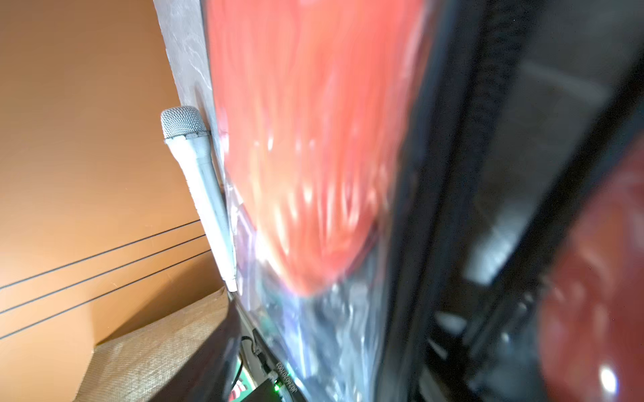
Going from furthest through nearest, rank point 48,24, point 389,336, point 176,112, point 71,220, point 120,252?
point 120,252
point 71,220
point 48,24
point 176,112
point 389,336

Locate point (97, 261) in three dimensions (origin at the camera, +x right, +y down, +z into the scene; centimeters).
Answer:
(-38.0, 10.4, 39.2)

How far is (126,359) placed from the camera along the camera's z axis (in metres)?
0.39

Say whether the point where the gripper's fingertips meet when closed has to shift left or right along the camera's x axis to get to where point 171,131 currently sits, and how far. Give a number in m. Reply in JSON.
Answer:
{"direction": "left", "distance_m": 0.165}

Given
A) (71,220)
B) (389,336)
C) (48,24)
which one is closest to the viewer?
(389,336)

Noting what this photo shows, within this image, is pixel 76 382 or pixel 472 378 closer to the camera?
pixel 472 378

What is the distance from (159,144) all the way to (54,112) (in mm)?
129

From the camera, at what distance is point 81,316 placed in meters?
0.40

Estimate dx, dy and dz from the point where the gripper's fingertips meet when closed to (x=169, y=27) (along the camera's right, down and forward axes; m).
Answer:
(-0.198, -0.264, 0.208)

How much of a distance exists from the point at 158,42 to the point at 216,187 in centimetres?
27.3

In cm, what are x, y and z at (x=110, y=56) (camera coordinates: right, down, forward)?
(-31.7, -20.4, 34.8)

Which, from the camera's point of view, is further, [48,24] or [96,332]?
[96,332]

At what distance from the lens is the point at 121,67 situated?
358 mm

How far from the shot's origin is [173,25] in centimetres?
28.0

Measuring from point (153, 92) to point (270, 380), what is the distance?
45.9 cm

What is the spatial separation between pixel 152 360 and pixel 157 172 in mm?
298

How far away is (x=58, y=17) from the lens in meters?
0.31

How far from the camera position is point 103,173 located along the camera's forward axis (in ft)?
1.22

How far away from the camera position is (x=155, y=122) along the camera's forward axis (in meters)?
0.40

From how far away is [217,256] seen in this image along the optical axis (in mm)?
308

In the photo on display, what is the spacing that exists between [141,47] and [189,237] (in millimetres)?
326

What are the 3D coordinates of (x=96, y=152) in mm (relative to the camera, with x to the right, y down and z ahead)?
(-353, -67, 362)

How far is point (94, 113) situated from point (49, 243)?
201 mm

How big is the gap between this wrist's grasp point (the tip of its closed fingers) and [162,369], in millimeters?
398

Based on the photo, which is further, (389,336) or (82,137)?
(82,137)

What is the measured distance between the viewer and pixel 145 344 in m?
0.40

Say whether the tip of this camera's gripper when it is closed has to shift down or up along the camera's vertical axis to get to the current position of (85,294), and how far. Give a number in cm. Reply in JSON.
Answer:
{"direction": "down", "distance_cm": 10.9}
